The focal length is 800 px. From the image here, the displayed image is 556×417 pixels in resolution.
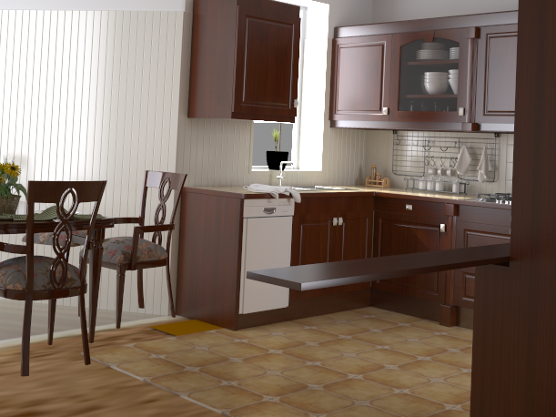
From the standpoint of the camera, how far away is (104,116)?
5.28 meters

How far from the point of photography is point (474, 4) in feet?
18.7

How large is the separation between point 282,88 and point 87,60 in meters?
1.31

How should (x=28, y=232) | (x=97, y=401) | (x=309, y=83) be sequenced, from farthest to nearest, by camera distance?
(x=309, y=83) → (x=97, y=401) → (x=28, y=232)

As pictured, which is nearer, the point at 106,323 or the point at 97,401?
the point at 97,401

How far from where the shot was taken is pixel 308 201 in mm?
5223

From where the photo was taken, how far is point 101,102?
5.27 meters

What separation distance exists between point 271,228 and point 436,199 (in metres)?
1.12

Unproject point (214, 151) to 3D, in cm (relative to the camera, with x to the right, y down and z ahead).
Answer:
(-43, -38, 539)

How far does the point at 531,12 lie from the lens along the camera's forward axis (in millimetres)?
2487

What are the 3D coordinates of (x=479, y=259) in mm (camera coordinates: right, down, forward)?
(617, 153, 2492)

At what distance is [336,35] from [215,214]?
75.8 inches

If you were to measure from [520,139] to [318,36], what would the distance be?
3.78 metres

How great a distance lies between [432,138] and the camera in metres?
6.00

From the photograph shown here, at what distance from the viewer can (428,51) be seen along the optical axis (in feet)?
17.9

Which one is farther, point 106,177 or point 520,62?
point 106,177

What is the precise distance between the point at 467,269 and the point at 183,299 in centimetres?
181

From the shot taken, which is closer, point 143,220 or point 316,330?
point 143,220

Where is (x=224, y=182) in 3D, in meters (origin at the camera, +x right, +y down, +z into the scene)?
(-0.36, -0.18, 5.48)

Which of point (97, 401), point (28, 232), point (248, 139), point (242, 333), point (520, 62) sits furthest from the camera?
point (248, 139)

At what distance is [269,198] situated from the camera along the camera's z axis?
4.93m

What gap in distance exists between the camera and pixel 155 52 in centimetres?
516

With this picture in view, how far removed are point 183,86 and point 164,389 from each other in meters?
2.12
